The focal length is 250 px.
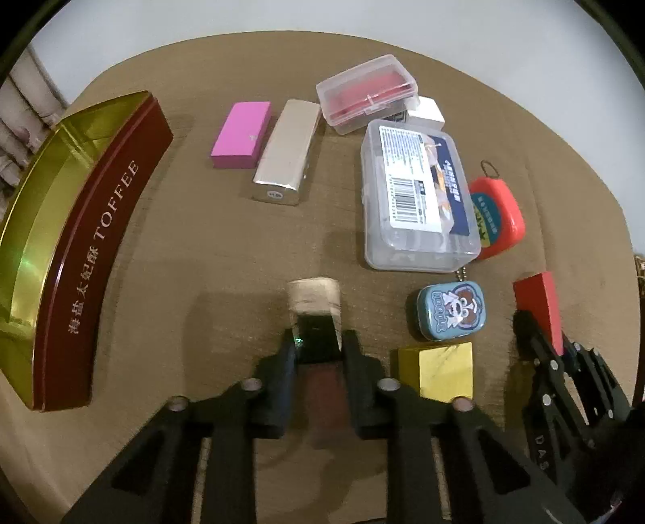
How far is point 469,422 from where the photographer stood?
5.5 centimetres

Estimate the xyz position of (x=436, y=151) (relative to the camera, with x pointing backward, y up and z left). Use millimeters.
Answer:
(-149, 88, -84)

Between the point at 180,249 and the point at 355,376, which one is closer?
the point at 355,376

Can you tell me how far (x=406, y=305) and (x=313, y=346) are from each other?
8.2 cm

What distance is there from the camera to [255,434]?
6.5 cm

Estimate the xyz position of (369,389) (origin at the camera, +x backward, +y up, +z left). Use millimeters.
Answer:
(-79, -41, -17)

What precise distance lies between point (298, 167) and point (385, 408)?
5.99 inches

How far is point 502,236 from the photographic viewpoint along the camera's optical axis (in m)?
0.132

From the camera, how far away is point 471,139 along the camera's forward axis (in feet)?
0.700

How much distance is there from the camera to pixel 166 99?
213 millimetres

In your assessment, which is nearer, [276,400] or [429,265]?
[276,400]

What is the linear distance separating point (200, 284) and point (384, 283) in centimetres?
12.7

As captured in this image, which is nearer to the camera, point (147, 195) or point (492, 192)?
point (492, 192)

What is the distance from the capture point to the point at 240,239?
0.549ft

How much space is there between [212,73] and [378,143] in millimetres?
274

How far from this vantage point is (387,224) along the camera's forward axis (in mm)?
133

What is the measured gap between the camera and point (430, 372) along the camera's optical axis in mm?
117

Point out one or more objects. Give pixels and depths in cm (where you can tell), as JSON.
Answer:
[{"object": "yellow block", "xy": [440, 375], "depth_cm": 11.7}, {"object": "blue cartoon tin", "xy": [454, 308], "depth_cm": 13.3}, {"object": "clear labelled plastic case", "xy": [417, 198]}, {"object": "small gold-and-brown mirrored block", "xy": [315, 306], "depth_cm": 11.4}, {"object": "open red TOFFEE tin", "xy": [93, 250]}]
